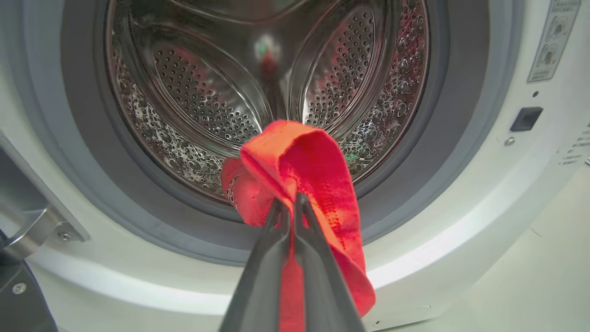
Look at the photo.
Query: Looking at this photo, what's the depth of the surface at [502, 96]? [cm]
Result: around 16.8 centimeters
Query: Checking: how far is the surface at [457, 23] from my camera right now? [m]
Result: around 0.148 meters
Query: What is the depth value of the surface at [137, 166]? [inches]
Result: around 8.2 inches
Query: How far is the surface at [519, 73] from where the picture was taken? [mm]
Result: around 156 millimeters
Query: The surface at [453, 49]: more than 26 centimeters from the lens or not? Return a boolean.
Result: false
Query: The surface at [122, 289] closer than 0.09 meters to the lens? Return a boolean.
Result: false
